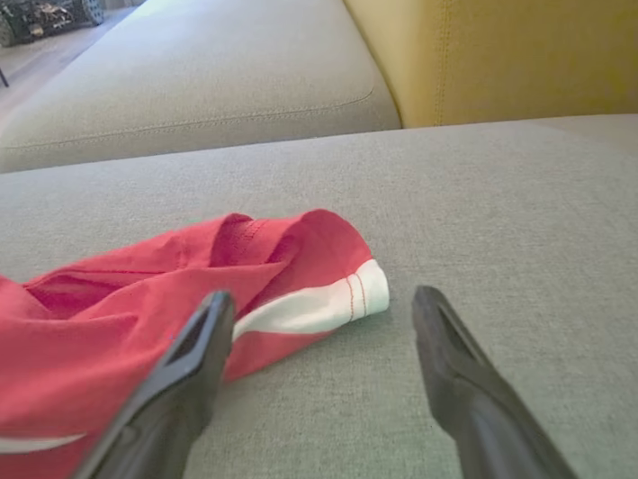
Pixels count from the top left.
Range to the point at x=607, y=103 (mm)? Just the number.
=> 519
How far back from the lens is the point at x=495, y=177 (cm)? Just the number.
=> 30.6
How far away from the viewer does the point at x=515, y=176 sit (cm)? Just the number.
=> 30.6
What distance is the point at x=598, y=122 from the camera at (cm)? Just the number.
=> 39.2
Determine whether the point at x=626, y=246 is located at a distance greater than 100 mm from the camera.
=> Yes.
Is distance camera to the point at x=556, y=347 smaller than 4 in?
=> No.
